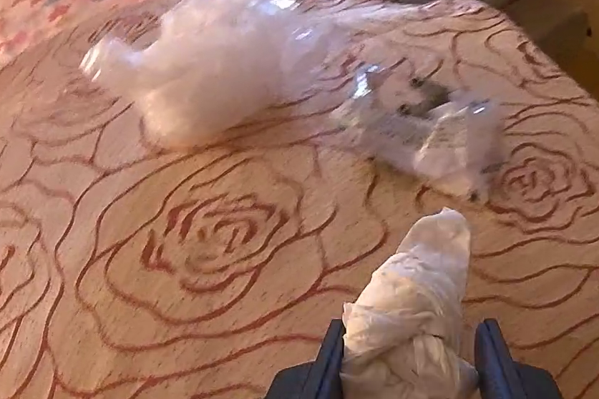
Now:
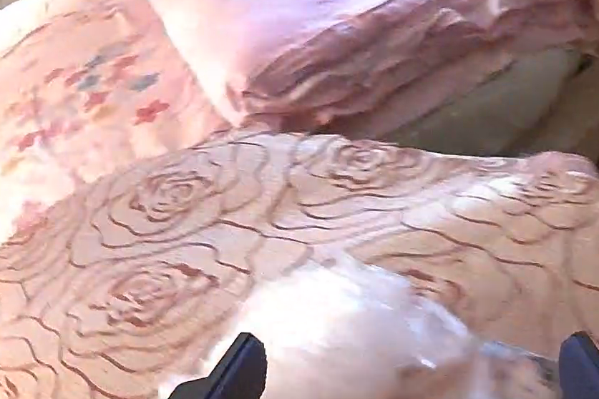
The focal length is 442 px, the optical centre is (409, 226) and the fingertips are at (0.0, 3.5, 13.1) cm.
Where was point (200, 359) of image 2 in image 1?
[129, 105]
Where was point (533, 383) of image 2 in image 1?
[405, 89]
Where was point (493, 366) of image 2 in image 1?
[369, 80]
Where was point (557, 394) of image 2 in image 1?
[428, 93]
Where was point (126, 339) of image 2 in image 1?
[71, 105]
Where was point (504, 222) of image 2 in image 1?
[401, 23]
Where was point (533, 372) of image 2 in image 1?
[405, 82]
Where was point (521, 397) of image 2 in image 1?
[393, 100]
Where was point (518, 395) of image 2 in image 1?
[391, 99]
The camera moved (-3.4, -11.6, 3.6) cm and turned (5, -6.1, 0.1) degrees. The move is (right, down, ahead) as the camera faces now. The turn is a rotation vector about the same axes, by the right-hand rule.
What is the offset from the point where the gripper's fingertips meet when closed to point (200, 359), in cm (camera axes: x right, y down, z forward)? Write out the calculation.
Match in image 1: (129, 105)
Lens distortion: too large to triangulate
Depth by eye ≈ 19.6 cm
Right of the camera ≈ -10.4 cm
Down from the camera ≈ 6.6 cm
From the fingertips = (right, down, depth) - fingertips = (-10.4, 6.6, 19.6) - (0.0, 3.5, 13.1) = (-10.4, 3.1, 6.5) cm
Is that point where the fingertips would close? no
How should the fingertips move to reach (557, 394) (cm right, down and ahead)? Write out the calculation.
Match in image 1: (428, 93)
Lens distortion: too large to triangulate
Depth by eye ≈ 17.1 cm
Right of the camera ≈ 6.3 cm
Down from the camera ≈ 7.1 cm
From the fingertips = (right, down, depth) - fingertips = (6.3, 7.1, 17.1) - (0.0, 3.5, 13.1) = (6.3, 3.6, 4.0) cm
Is that point where the fingertips would close? no
